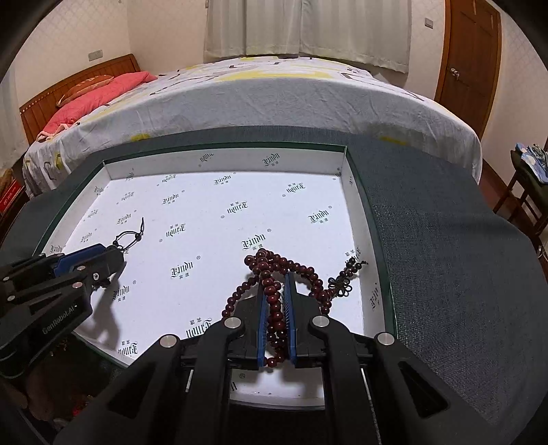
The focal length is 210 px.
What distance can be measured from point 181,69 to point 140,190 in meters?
1.86

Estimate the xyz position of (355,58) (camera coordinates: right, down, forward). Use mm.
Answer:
(592, -1298, 1109)

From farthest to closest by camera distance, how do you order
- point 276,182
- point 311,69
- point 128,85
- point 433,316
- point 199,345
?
point 128,85 > point 311,69 > point 276,182 > point 433,316 > point 199,345

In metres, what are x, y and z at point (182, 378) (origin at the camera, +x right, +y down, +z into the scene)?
(-0.033, 0.052, 0.054)

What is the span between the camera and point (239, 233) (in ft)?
0.55

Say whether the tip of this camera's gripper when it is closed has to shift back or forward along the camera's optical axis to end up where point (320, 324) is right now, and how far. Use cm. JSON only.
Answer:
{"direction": "back", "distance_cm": 5.7}

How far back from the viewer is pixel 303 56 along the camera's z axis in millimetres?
1205

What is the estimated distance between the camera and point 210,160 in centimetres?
21.6

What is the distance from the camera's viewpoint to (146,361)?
4.8 cm

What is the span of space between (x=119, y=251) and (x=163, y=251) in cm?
4.5

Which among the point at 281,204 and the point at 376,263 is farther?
the point at 281,204

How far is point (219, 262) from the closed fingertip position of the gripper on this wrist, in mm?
50

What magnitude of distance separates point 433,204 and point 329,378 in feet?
0.76

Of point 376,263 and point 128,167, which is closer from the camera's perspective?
point 376,263

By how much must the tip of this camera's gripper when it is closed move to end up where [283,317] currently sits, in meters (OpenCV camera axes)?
(0.002, 0.009, -0.027)

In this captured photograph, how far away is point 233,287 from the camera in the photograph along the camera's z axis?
13.6 centimetres

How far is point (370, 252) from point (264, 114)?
0.34 m

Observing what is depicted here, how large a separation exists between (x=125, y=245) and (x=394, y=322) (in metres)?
0.22

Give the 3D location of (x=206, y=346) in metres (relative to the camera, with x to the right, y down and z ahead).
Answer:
(-0.024, 0.039, 0.060)

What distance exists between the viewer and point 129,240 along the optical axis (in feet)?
0.54

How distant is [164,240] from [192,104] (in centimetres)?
34.4

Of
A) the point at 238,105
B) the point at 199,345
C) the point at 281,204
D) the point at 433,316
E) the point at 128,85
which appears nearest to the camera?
the point at 199,345

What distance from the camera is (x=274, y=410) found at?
81mm

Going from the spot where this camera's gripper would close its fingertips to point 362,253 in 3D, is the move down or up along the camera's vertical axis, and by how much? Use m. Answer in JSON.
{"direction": "up", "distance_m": 0.020}

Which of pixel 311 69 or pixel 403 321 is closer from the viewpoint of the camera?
pixel 403 321

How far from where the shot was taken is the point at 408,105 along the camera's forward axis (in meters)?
0.29

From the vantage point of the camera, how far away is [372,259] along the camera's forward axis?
0.401ft
